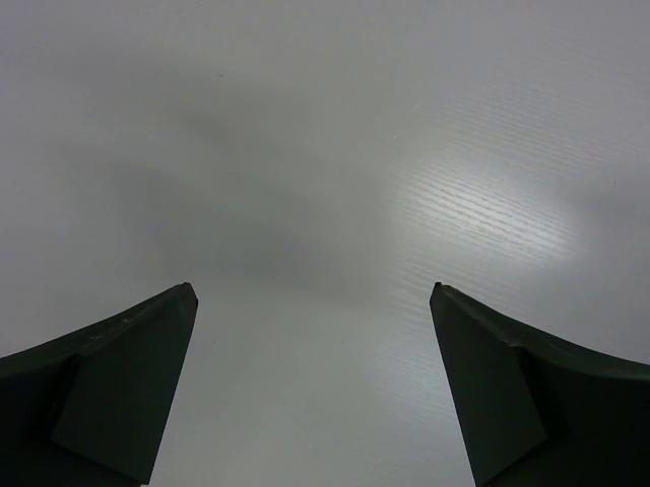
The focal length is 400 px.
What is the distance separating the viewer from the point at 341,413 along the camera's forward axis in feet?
0.939

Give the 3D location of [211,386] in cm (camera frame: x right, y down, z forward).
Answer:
(-8.5, 10.4, 28.9)

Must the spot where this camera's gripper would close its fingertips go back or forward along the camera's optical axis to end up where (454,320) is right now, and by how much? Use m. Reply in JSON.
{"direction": "back", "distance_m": 0.028}

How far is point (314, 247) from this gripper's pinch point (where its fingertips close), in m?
0.119

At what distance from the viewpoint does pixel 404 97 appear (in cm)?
24.8

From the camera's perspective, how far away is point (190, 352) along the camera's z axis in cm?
28.5

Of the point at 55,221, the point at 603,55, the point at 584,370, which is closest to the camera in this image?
the point at 584,370

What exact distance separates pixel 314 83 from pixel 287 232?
0.097 metres

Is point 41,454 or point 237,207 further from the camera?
point 237,207

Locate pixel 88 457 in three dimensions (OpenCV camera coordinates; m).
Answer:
(-0.051, 0.045, 0.083)

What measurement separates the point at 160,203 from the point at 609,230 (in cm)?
29.5

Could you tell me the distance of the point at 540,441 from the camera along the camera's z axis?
7.3 centimetres

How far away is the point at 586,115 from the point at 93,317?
35.7 centimetres

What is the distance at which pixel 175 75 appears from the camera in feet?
0.832

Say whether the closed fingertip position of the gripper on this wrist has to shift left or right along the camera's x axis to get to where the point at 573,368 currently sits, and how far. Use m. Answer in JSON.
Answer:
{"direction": "right", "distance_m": 0.049}

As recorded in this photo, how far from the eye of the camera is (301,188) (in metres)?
0.261

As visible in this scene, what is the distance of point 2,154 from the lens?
0.883 feet

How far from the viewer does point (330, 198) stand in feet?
0.856

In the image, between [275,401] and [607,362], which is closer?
[607,362]

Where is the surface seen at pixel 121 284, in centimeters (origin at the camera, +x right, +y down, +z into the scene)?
(-14.7, 2.9, 28.0)

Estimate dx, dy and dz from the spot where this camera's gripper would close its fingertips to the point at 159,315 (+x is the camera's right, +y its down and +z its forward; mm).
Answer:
(-43, 3, -32)

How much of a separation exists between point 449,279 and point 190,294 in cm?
17.7

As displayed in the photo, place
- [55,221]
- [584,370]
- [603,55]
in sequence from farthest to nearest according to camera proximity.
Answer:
[55,221]
[603,55]
[584,370]

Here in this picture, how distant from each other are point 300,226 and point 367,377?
11.7 centimetres

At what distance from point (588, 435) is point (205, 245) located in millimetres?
246

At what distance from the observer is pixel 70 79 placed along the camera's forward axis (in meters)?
0.258

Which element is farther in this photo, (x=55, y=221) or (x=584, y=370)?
(x=55, y=221)
